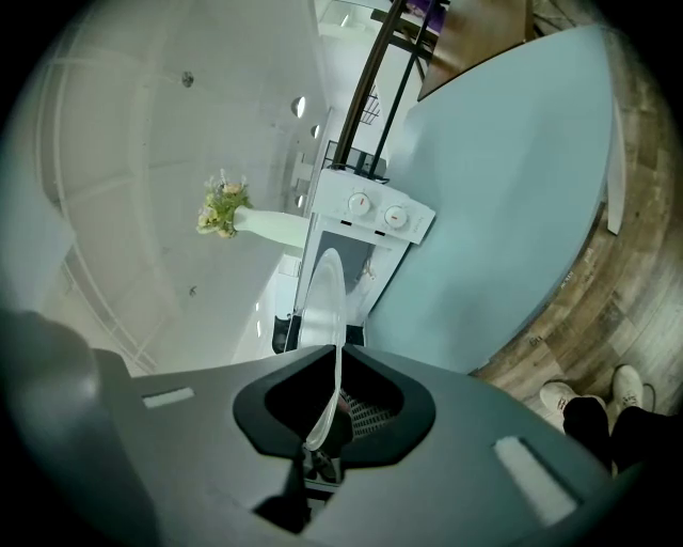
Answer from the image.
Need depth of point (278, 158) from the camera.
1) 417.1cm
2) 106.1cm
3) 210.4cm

1)

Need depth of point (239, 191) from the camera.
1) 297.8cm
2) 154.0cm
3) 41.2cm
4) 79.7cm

3)

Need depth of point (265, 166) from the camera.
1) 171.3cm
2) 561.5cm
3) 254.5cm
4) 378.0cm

4)

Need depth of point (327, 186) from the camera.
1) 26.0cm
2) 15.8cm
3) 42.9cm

1)

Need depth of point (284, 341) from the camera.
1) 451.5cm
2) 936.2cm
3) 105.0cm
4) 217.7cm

3)

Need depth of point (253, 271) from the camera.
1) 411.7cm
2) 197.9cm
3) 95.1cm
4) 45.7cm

1)

